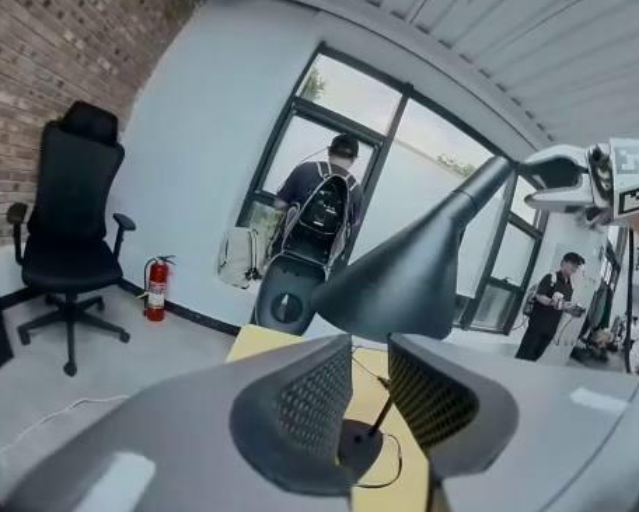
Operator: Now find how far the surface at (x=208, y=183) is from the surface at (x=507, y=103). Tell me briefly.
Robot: About 2.76 metres.
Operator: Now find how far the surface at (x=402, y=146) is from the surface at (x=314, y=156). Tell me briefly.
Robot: About 0.83 metres.
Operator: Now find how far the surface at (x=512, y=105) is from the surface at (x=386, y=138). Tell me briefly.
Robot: About 1.40 metres.
